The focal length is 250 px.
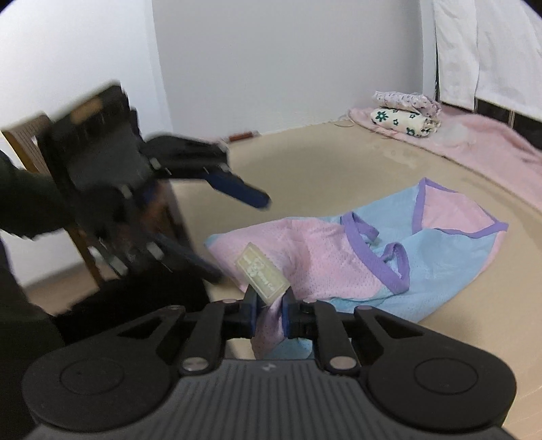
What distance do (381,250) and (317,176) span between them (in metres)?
0.18

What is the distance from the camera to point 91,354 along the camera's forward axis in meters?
0.05

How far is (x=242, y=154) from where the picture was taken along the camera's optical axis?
48.7 centimetres

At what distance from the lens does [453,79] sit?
0.48m

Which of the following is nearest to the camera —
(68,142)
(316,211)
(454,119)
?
(68,142)

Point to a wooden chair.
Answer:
[30,149]

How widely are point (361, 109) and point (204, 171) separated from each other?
0.64 m

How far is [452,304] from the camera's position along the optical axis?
0.571 feet

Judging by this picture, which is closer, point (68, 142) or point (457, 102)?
point (68, 142)

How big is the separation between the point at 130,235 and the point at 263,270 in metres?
0.11

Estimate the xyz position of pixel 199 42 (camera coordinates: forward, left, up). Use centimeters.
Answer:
(40.6, 14.9, 39.3)

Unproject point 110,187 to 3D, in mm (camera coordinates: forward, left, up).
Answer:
(169, 126, 35)

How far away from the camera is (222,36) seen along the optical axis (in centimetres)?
41.8

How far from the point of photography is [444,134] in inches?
17.62

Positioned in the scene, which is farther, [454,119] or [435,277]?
[454,119]

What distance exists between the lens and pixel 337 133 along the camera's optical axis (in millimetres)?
557

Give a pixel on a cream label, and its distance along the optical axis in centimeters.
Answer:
[263, 276], 12.1 centimeters

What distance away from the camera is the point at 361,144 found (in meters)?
0.48

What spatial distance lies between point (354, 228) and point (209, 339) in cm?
19.3
